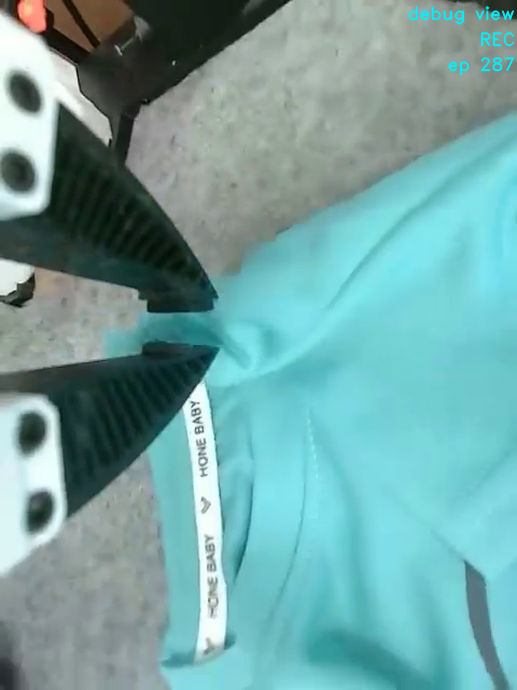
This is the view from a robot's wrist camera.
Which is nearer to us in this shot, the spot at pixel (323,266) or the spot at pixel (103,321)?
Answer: spot at pixel (323,266)
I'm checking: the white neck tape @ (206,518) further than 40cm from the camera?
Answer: no
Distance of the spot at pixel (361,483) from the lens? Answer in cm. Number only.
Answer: 14.4
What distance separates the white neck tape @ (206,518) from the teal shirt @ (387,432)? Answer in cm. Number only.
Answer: 7.2
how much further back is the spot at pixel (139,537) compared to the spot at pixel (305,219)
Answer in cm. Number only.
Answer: 2.9
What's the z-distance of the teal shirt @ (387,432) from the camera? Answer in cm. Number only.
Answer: 14.1
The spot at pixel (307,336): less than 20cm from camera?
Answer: yes
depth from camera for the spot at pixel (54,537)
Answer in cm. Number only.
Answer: 21.3
